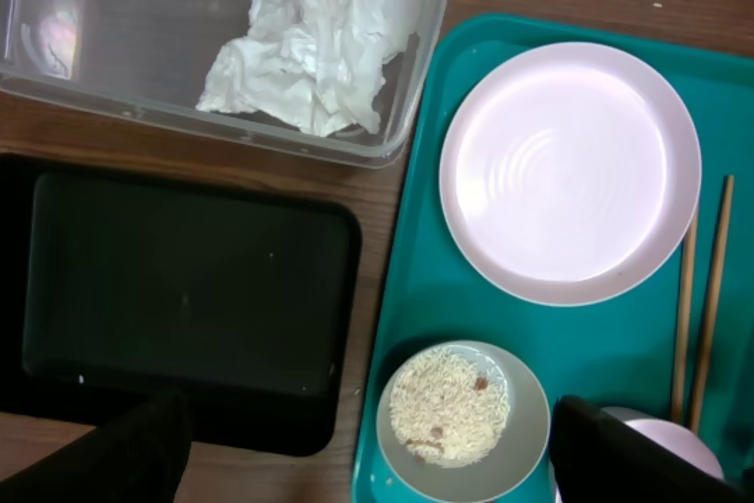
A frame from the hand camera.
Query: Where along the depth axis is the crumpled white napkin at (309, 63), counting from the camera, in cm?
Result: 28.3 cm.
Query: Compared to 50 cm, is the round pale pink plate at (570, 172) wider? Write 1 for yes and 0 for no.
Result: 0
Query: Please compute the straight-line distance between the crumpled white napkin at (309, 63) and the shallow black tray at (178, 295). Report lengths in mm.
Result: 201 mm.
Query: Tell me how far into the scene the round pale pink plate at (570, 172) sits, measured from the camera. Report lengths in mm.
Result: 335 mm.
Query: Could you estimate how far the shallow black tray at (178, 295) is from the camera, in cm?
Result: 35.3 cm.
